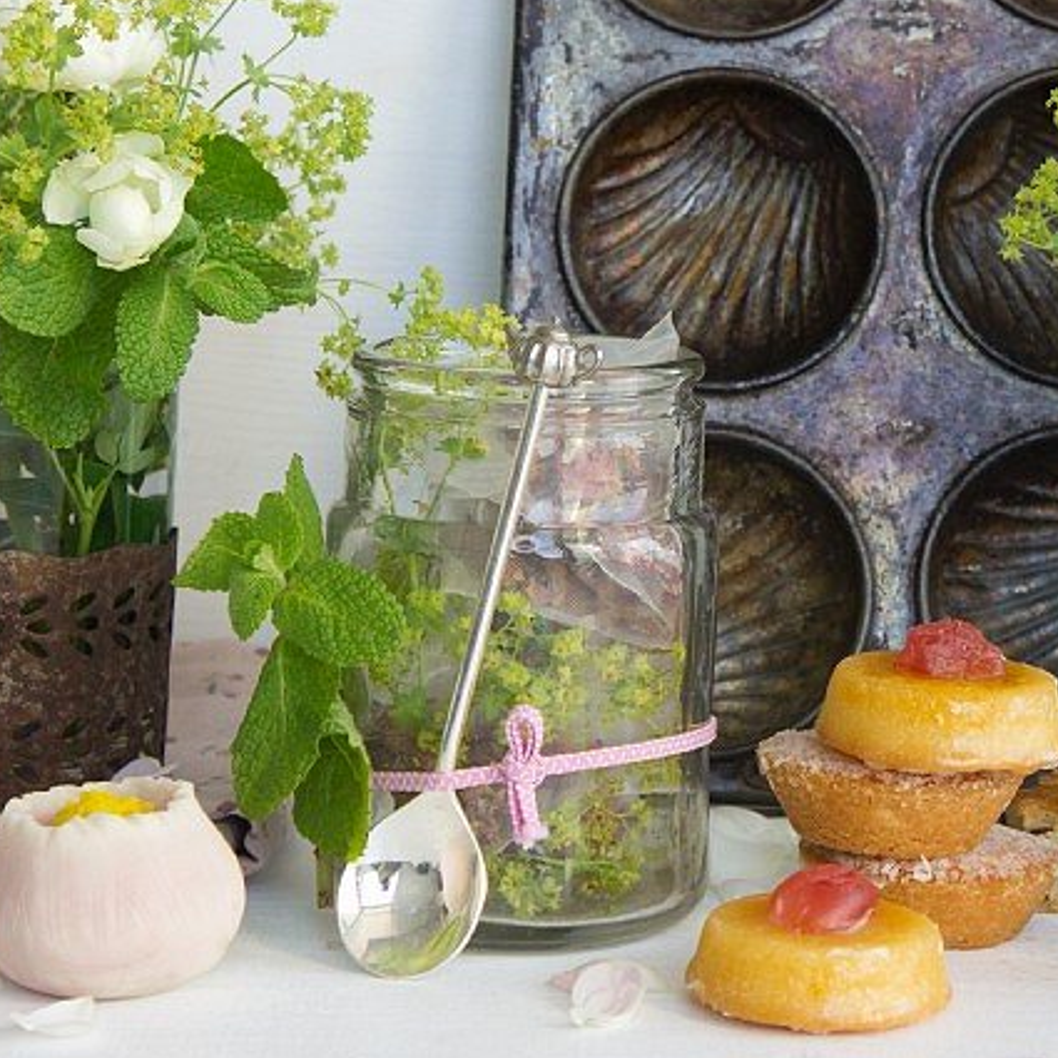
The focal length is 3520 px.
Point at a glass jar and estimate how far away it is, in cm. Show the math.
Position in the image: (548, 621)
Opposite edges: (489, 357), (616, 939)
Apparent size = sqrt((616 - 489)**2 + (939 - 357)**2) = 596 px
Physical size ~ 13.6 cm
Distance = focal length * physical size / apparent size = 3520 * 13.6 / 596 = 80.3 cm
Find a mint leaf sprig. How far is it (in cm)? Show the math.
Position in the image: (299, 660)
Opposite edges: (294, 456), (327, 857)
Apparent size = sqrt((327 - 294)**2 + (857 - 456)**2) = 402 px
Physical size ~ 8.8 cm
Distance = focal length * physical size / apparent size = 3520 * 8.8 / 402 = 77.1 cm
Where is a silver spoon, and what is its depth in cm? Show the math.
Position in the image: (431, 832)
Opposite edges: (389, 974), (558, 332)
Apparent size = sqrt((558 - 389)**2 + (974 - 332)**2) = 664 px
Physical size ~ 14.7 cm
Distance = focal length * physical size / apparent size = 3520 * 14.7 / 664 = 77.9 cm
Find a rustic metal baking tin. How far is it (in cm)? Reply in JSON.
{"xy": [887, 140], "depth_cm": 93.3}
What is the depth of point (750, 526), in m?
0.95
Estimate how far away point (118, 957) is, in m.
0.75
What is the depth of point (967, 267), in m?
0.96
